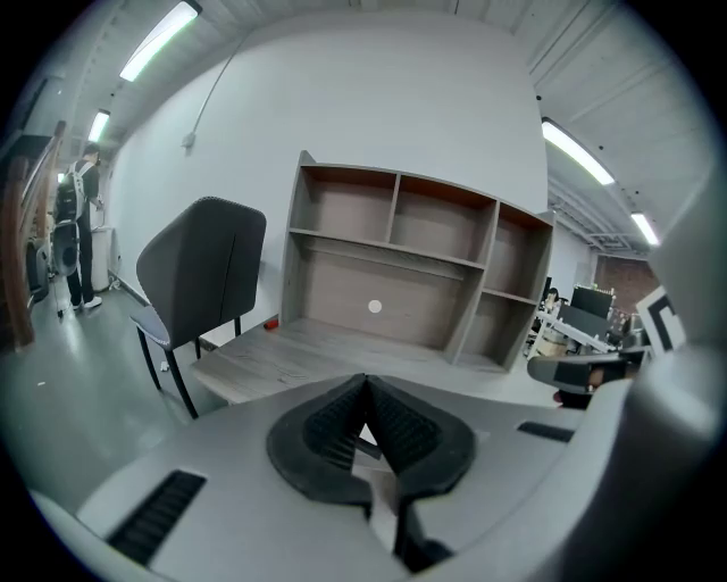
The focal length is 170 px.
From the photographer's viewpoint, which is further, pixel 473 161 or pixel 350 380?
pixel 473 161

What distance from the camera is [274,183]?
610 mm

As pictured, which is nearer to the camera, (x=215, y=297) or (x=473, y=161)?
(x=215, y=297)

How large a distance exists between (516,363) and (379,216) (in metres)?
0.75

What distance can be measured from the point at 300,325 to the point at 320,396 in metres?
0.58

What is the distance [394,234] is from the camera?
58.9cm

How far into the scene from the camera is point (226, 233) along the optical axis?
38.5cm

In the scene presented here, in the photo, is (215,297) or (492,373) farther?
(492,373)

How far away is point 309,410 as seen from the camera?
6.2 centimetres

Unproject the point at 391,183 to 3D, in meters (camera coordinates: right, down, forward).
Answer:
(0.094, -0.350, 0.501)

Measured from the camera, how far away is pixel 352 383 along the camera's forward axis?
0.10 meters

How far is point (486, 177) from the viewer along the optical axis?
0.50 m

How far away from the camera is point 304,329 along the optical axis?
59.7 centimetres

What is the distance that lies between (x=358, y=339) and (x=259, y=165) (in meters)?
0.86

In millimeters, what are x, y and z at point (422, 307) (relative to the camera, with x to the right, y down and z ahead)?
(224, 62, 626)

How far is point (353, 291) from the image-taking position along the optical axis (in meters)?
0.65

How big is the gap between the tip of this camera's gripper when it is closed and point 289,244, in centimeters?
51.9

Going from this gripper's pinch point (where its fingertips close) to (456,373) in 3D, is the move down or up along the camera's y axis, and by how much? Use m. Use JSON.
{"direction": "down", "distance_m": 0.212}

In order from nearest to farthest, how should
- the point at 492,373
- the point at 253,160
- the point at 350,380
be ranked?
1. the point at 350,380
2. the point at 492,373
3. the point at 253,160

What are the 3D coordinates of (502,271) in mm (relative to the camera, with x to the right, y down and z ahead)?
(543, -77, 556)

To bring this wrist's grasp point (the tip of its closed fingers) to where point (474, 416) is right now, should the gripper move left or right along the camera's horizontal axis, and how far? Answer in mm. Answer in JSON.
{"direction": "right", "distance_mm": 35}

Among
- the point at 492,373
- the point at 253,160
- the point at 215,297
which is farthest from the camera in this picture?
the point at 253,160

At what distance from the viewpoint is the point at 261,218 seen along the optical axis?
50.8 cm

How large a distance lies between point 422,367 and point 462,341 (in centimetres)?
15.8

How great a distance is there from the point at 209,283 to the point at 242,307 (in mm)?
219

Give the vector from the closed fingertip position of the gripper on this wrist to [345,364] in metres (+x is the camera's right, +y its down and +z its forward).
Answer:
(-0.054, 0.151, 0.344)

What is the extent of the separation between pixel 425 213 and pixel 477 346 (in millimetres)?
576
